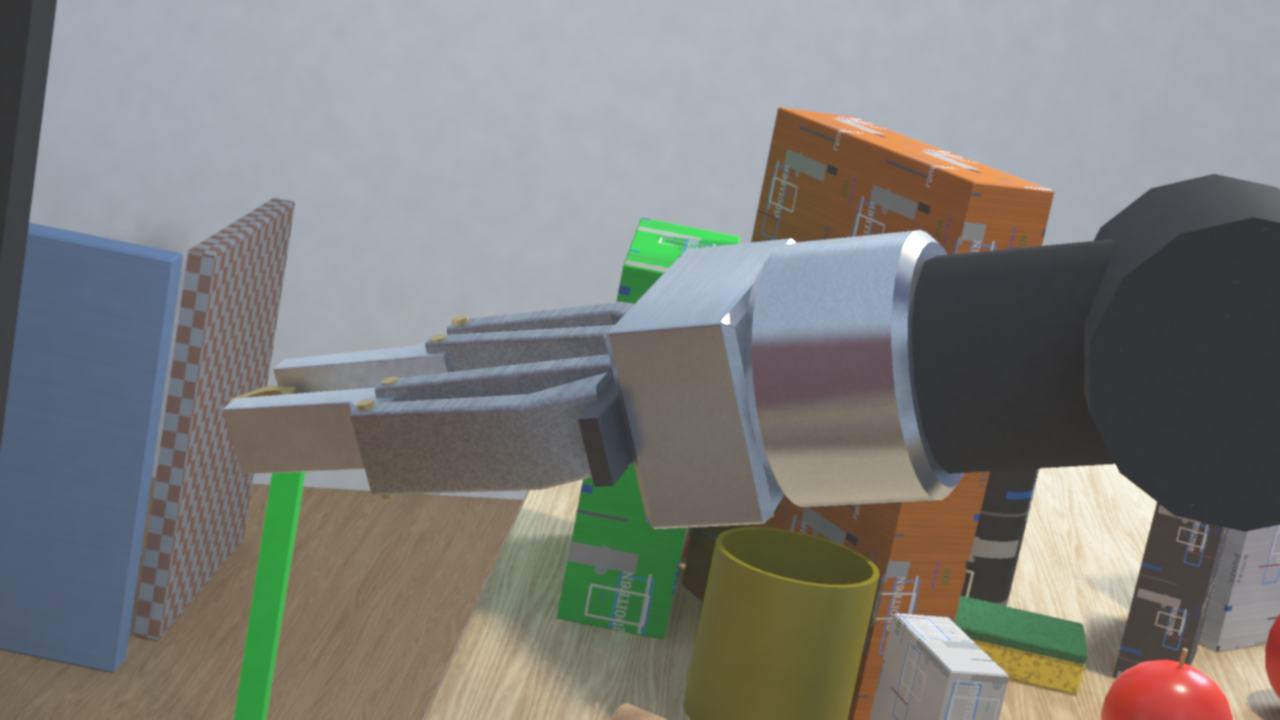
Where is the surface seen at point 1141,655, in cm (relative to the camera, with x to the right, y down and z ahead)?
(29.0, 17.1, 129.6)

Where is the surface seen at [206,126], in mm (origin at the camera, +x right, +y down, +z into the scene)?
(-794, -428, 4100)

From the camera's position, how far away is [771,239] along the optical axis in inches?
49.33

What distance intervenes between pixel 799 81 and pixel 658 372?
13.174ft

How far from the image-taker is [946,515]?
1.15 m

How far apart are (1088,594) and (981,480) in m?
0.34

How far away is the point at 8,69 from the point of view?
86.39 inches

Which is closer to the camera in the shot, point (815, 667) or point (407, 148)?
point (815, 667)

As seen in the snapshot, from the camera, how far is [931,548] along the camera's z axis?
114.8 centimetres

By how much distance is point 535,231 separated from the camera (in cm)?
439.7

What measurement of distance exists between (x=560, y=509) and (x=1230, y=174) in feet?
12.58

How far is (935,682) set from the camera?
1027 mm

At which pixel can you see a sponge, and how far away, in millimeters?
(1027, 643), 1260 millimeters

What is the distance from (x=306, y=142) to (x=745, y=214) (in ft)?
3.03

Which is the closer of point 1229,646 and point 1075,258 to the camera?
point 1075,258

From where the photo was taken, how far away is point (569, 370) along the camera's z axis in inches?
22.80

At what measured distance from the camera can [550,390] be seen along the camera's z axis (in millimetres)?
568

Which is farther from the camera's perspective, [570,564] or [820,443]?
[570,564]
